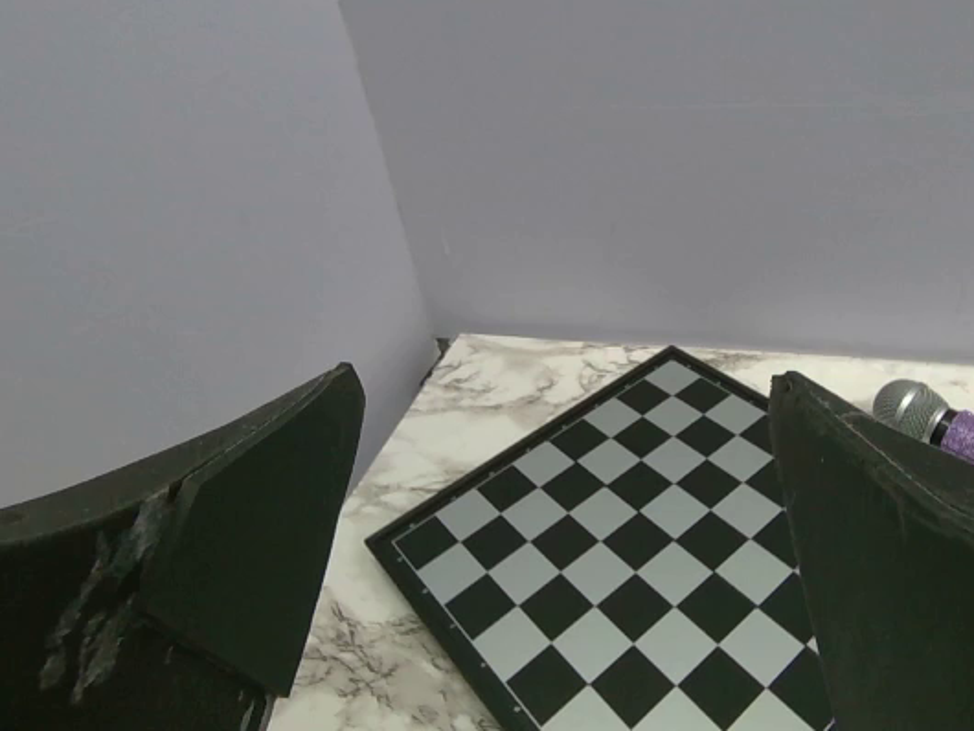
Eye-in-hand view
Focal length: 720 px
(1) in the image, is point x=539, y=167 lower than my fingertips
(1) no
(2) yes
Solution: (1) no
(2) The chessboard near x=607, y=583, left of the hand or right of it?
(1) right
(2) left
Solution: (1) right
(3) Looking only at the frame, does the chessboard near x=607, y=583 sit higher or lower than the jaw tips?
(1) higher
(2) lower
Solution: (2) lower
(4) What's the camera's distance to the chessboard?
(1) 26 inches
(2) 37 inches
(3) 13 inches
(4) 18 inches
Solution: (4) 18 inches
